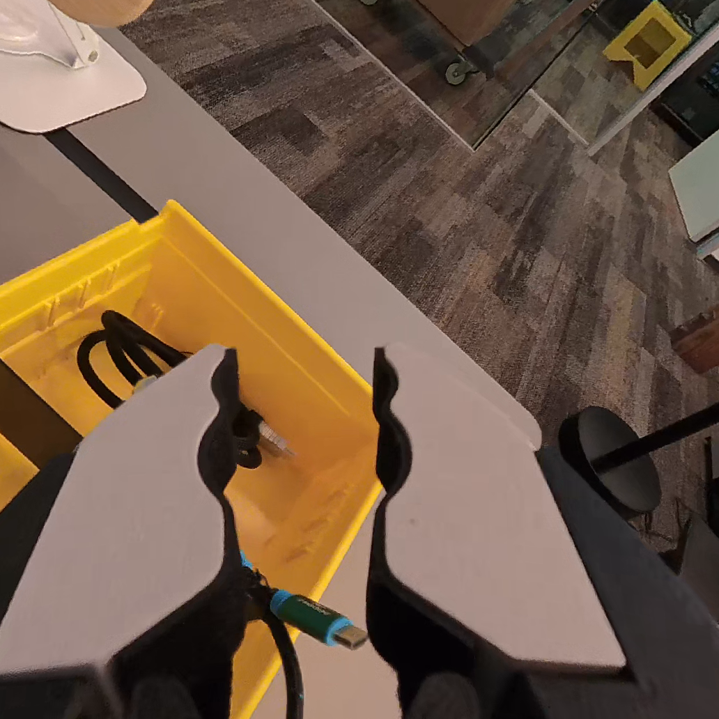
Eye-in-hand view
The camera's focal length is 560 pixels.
Question: I need the depth offset of point (420, 147) relative to point (127, 468), please. No need to be exact. Tell me briefly.
Answer: How much farther point (420, 147) is than point (127, 468) from the camera: 238 centimeters.

Question: Point (195, 325) — depth? No need to be exact. Tell me briefly.
Answer: Looking through the camera, point (195, 325) is about 38 centimeters away.

Question: distance from point (22, 610) to point (127, 468)? No need to be exact. Tell me briefly.
Answer: Measured point to point, point (22, 610) and point (127, 468) are 3 centimeters apart.

Question: If I'm looking through this camera, how far away is point (625, 596)? No need to be exact. Tell me briefly.
Answer: From the lens, point (625, 596) is about 7 centimeters away.

Question: At what distance from the camera does point (22, 610) appear? No need to be exact. Tell me briefly.
Answer: From where the picture was taken, point (22, 610) is about 6 centimeters away.

Question: Give me the depth of point (181, 615). No need to be exact. Tell me briefly.
Answer: Point (181, 615) sits 7 centimeters from the camera.

